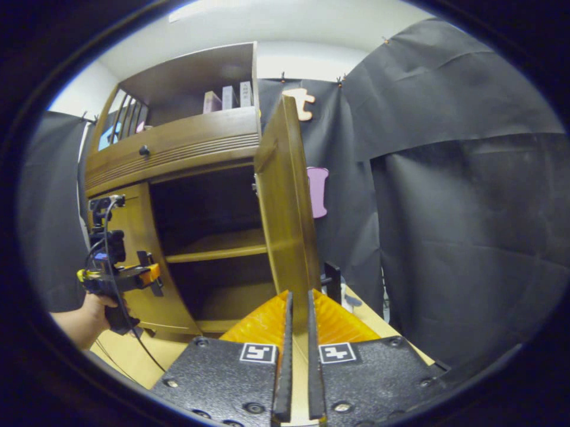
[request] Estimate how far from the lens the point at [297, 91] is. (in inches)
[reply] 37.7 in
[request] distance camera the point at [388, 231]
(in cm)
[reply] 81.8 cm
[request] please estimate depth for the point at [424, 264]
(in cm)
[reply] 54.1 cm
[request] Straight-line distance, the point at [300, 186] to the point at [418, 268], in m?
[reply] 0.715 m
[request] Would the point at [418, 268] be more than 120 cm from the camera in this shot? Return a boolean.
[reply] false
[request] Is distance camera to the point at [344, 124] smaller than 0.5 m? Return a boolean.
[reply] false
